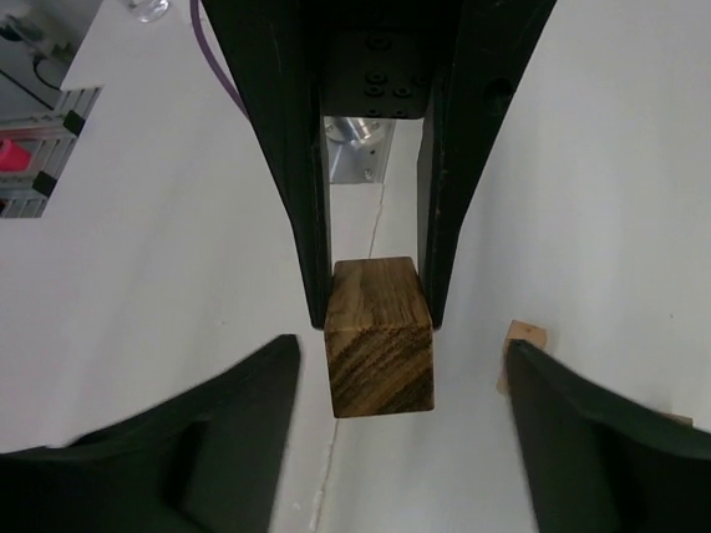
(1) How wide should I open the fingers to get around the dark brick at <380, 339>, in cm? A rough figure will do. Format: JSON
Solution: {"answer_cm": 3}
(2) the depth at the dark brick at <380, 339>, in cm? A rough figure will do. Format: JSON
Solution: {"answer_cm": 14}
